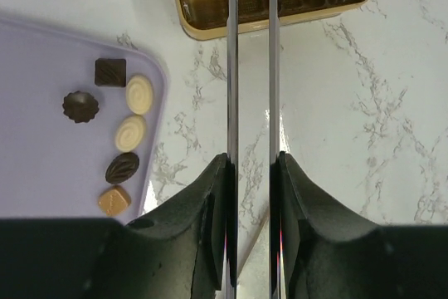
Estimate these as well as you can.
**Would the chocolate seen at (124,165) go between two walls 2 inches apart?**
yes

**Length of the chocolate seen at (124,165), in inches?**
1.4 inches

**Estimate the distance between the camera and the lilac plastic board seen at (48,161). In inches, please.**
12.3 inches

